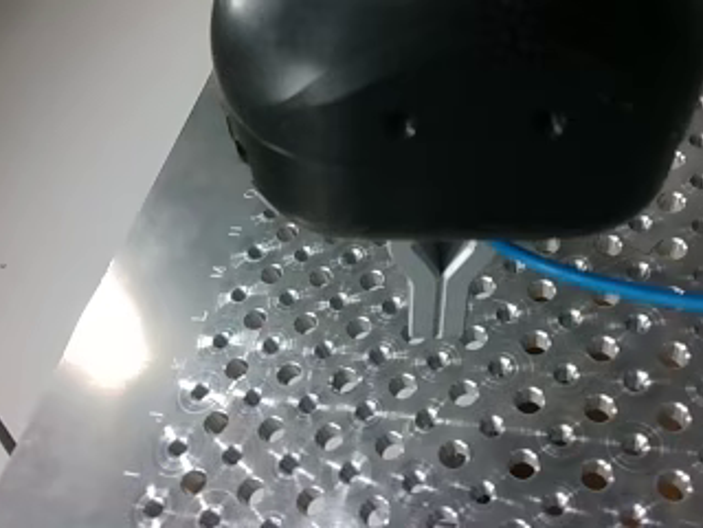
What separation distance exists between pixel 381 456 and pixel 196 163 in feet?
0.553

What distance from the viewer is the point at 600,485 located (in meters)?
0.184

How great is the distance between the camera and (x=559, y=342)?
0.694 ft

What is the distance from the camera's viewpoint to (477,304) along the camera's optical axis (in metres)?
0.227

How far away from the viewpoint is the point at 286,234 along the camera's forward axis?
27.1 centimetres

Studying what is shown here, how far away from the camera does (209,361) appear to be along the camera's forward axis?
241 mm

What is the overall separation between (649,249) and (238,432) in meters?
0.151

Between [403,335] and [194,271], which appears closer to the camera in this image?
[403,335]

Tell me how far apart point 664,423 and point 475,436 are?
5.4 centimetres

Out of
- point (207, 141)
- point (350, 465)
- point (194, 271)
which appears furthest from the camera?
point (207, 141)

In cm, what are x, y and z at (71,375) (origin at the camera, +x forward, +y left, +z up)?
(25.3, 10.4, -4.1)

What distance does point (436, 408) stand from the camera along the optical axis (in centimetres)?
20.9

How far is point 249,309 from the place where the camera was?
0.824 feet

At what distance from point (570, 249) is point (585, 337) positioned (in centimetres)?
3.7

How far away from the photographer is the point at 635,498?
0.588 ft

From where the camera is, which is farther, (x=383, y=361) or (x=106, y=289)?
(x=106, y=289)

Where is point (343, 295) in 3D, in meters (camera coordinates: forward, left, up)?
(0.244, 0.003, -0.012)

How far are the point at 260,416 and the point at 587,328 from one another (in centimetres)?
11.1

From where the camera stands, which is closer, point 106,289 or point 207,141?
point 106,289

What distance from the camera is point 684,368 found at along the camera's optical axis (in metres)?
0.197

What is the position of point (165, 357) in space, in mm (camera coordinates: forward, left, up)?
(248, 68, -34)

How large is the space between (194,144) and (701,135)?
0.217 metres

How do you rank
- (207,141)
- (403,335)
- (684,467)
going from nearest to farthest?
1. (684,467)
2. (403,335)
3. (207,141)
